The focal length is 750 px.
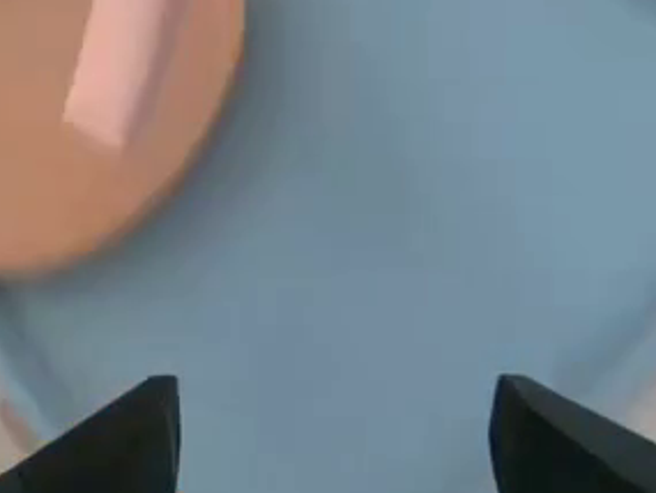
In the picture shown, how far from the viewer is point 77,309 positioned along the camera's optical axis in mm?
383

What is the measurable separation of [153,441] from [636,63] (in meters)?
0.307

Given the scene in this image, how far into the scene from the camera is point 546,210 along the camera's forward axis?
1.082 feet

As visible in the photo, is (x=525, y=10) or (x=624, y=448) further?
(x=525, y=10)

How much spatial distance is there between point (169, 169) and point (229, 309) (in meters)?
0.073

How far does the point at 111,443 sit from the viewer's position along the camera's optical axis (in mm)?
79

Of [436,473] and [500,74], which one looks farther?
[500,74]

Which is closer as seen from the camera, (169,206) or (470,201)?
(470,201)

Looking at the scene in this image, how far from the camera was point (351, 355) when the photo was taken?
0.339m

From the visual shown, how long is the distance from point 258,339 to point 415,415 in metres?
0.081

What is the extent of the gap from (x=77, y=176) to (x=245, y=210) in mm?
101

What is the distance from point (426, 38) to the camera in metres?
0.363

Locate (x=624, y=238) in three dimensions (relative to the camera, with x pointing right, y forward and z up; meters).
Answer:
(0.121, 0.318, 0.003)

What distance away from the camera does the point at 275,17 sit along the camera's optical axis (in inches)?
15.32

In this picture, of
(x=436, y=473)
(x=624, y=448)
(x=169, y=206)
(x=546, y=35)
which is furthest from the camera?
(x=169, y=206)

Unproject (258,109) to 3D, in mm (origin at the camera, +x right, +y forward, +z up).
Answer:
(-36, 379, 69)

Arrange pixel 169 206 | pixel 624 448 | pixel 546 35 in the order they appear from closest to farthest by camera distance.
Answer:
pixel 624 448 < pixel 546 35 < pixel 169 206

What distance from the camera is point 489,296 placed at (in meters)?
0.328

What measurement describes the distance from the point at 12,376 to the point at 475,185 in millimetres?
243

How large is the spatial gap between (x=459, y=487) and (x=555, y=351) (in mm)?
69

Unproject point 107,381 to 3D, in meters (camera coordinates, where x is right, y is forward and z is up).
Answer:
(-0.113, 0.369, -0.069)

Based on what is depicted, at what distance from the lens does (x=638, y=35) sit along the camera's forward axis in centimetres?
33.6

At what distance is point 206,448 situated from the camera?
1.138 ft
